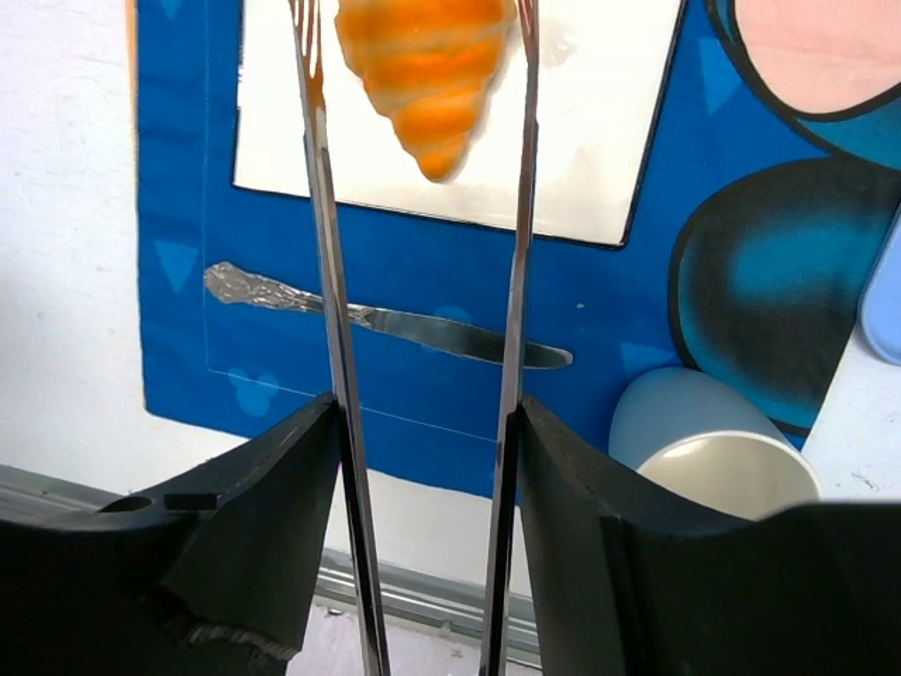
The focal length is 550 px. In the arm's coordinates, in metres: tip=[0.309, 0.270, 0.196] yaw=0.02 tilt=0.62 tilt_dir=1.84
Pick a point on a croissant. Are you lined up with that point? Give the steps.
Croissant: pixel (423, 71)
Where the gripper would land if lowered vertically: (494, 289)
Offset right in the image ≈ -0.030 m
Offset up in the image ≈ 0.107 m
Image right, in the arm's axes = (cos(yaw), sin(yaw)) = (cos(0.02), sin(0.02)) = (1.000, 0.020)
Image up, in the arm's axes = (-sin(yaw), cos(yaw)) = (-0.020, 1.000)
Move = offset right · image right + offset up · image up = -0.030 · (1.000, 0.020) + 0.107 · (-0.020, 1.000) = (-0.032, 0.106) m
Goal = tip + move = (0.309, 0.270) + (-0.032, 0.106) = (0.277, 0.376) m
Length of the move = √((-0.032)² + 0.106²) = 0.111 m
Lined up (within 0.02 m)? 0.111 ≥ 0.02, so no
